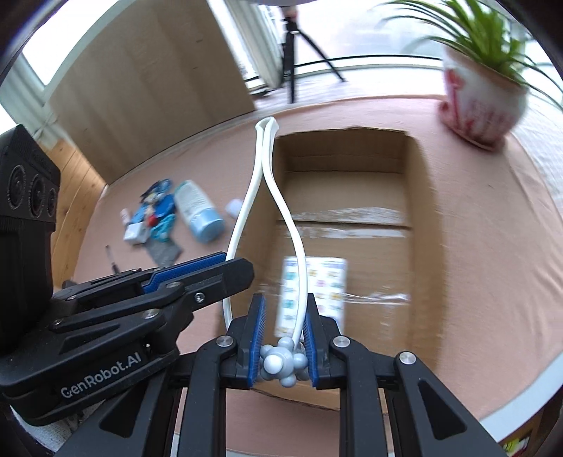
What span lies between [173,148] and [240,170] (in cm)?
28.1

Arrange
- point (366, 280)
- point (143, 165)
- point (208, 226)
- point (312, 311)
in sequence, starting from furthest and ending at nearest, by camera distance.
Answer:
point (143, 165)
point (208, 226)
point (366, 280)
point (312, 311)

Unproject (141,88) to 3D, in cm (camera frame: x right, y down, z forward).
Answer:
(-33.5, -36.5, 33.4)

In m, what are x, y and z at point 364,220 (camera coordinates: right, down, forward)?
(0.093, -0.025, 0.236)

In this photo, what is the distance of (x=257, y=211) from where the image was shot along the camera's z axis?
0.23 meters

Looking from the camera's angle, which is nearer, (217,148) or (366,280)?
(366,280)

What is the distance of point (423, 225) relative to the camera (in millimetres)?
182

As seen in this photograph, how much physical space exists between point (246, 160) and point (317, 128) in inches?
5.32

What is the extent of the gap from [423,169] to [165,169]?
1.639 ft

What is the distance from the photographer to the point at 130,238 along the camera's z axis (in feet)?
1.10

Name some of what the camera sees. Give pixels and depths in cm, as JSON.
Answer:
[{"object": "patterned pack", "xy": [329, 281], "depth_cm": 19.2}]

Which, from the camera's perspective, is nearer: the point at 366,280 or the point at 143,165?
the point at 366,280

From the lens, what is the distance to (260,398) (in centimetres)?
19.2

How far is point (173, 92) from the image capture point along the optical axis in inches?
14.34

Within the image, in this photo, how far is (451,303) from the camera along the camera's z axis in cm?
17.4

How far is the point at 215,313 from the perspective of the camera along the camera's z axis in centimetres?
24.7

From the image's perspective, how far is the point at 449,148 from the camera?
0.25 metres

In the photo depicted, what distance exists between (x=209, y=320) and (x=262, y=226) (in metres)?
0.13
